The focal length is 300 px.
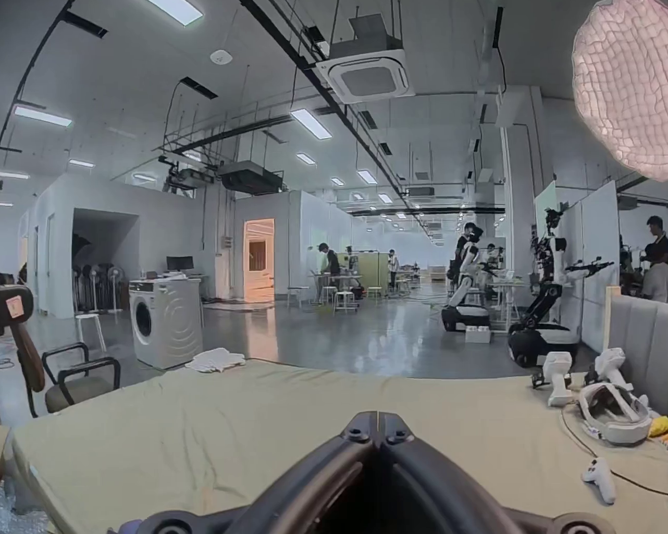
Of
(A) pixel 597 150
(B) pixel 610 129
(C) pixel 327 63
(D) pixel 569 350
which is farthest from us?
(A) pixel 597 150

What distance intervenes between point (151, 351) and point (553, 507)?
311.7 centimetres

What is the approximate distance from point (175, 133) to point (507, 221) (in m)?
8.475

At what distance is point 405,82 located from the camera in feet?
10.303

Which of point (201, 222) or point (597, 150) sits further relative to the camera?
point (201, 222)

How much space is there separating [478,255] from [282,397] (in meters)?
3.808

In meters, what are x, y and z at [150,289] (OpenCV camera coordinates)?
(-1.718, 0.183, 2.442)

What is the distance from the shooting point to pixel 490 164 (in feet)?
21.415

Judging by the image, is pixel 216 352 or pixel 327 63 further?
pixel 327 63

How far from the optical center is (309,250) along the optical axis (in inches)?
298.54

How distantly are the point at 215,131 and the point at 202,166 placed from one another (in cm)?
106.1

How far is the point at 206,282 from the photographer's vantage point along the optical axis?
7595mm

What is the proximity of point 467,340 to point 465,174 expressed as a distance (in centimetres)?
559.6

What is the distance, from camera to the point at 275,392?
1.045m

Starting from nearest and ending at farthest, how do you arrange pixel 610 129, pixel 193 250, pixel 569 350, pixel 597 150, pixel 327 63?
1. pixel 610 129
2. pixel 569 350
3. pixel 327 63
4. pixel 597 150
5. pixel 193 250

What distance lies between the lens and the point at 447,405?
0.871 m

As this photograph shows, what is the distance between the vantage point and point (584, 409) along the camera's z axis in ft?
1.888

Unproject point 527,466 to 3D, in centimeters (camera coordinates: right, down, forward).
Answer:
(43.1, 46.3, 47.3)

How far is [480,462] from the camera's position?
0.535m

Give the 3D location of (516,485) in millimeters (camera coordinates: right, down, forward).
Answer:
(367, 464, 423)

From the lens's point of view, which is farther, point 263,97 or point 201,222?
point 201,222

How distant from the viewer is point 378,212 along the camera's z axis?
25.223ft

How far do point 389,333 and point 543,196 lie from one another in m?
3.055
